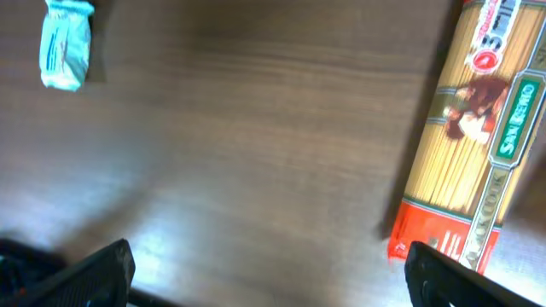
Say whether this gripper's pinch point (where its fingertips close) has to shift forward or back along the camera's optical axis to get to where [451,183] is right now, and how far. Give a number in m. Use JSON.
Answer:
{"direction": "forward", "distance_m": 0.146}

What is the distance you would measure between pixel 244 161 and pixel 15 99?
1.385 ft

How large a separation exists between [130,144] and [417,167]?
0.359 m

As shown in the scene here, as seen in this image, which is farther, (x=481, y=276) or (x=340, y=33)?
(x=340, y=33)

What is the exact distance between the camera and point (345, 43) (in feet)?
0.975

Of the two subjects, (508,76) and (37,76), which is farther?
(37,76)

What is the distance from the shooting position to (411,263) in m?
0.092

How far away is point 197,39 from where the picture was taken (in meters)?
0.351

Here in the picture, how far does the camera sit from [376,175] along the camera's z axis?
291 mm

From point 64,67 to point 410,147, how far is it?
1.490 feet

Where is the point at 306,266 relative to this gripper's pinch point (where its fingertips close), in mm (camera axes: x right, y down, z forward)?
(42, 95, 221)

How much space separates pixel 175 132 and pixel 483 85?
33.4 cm

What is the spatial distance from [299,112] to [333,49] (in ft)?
0.252

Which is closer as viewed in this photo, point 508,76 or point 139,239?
point 508,76

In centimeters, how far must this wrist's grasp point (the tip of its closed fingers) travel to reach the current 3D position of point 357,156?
22.4

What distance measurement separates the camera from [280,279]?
325mm

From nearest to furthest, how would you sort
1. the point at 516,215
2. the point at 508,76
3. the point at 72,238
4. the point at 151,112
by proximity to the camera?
the point at 508,76
the point at 516,215
the point at 151,112
the point at 72,238

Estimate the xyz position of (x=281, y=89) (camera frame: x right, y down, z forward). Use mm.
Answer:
(12, -73, 320)

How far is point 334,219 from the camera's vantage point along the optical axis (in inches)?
12.01

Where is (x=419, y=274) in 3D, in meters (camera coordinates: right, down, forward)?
(0.047, 0.038, 0.087)

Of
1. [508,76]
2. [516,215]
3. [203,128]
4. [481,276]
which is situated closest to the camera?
[481,276]

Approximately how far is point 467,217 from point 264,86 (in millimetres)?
240

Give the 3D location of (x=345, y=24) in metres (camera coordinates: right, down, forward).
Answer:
(0.080, -0.139, 0.297)

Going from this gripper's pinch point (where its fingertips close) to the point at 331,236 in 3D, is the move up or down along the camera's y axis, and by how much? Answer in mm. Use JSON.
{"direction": "down", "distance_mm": 58}

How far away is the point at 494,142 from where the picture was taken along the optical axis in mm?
230

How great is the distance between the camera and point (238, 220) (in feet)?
1.115

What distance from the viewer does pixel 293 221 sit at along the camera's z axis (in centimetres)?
31.9
